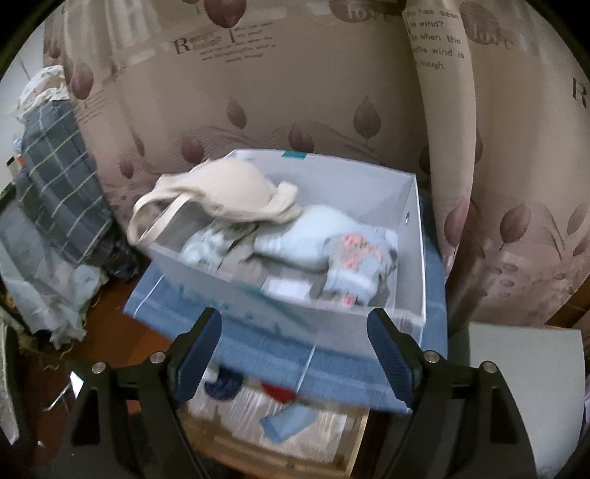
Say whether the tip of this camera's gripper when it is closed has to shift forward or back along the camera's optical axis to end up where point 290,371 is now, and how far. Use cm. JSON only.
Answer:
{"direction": "forward", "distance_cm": 9.1}

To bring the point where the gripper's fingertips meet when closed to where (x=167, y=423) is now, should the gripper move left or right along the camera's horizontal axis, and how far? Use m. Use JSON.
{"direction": "left", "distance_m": 0.036}

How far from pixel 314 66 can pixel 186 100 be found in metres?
0.311

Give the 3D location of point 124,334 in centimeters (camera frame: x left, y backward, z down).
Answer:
(71.5, -71.2, 35.5)

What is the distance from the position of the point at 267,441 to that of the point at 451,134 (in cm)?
57.3

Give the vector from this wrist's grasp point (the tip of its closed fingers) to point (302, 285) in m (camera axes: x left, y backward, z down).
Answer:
(-0.009, -0.162, 0.009)

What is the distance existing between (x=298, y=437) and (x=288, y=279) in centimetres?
32.3

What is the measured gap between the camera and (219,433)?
0.299 m

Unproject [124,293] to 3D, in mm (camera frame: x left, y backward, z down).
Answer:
(804, -843, 209)

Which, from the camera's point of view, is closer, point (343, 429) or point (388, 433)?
point (343, 429)

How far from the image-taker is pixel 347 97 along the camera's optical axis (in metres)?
0.335

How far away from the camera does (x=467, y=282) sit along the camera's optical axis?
415 mm

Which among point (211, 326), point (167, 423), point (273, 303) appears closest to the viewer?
point (167, 423)

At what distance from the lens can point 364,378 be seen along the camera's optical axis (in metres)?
0.209

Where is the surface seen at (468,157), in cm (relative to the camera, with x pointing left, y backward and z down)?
(-20.9, -19.8, -11.1)

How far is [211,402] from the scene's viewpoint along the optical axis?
372mm

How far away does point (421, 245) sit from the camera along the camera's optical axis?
188 millimetres

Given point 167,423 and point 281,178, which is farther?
point 281,178

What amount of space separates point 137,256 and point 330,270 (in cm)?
104.8

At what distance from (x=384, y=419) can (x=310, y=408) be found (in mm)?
303

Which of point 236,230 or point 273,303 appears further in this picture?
point 236,230

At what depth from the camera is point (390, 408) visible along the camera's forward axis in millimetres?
182

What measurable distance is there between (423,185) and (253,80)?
1.412 ft

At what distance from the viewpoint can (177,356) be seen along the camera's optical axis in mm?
70

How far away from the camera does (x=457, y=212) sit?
9.92 inches

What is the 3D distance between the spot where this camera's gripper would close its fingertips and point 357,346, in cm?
11.1

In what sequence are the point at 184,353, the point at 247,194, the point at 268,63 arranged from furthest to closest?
1. the point at 268,63
2. the point at 247,194
3. the point at 184,353
